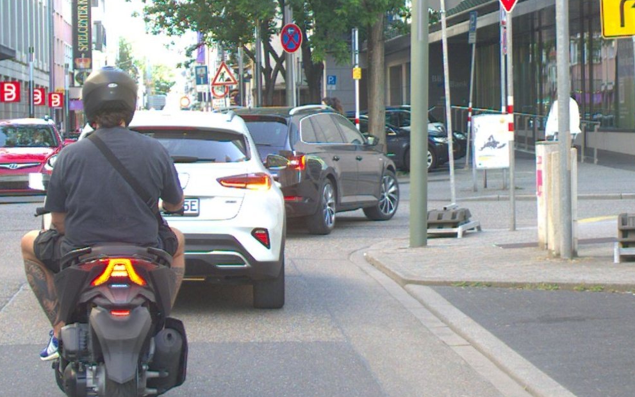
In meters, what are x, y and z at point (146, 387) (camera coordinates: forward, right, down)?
(9.64, -0.75, 0.82)

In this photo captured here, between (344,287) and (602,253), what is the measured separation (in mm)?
3308

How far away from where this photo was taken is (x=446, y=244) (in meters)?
22.7

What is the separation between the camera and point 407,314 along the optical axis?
16.3 metres

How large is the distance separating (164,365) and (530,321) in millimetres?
5916

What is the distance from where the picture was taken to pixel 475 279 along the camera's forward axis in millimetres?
18326

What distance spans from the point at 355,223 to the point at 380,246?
3377 mm

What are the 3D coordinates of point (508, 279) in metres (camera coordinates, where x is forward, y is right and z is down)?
(18.22, 1.58, 0.67)

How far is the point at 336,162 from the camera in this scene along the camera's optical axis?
81.7ft

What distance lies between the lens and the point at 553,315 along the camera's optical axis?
1573 cm

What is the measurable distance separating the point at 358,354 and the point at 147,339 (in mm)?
4213

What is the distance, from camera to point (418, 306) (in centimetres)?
1708

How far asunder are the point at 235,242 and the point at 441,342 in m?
1.93

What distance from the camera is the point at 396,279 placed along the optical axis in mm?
19801

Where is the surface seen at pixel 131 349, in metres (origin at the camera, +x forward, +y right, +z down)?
(9.65, -0.82, 0.66)

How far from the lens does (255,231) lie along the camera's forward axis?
15.7 m

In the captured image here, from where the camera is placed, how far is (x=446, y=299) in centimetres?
1725
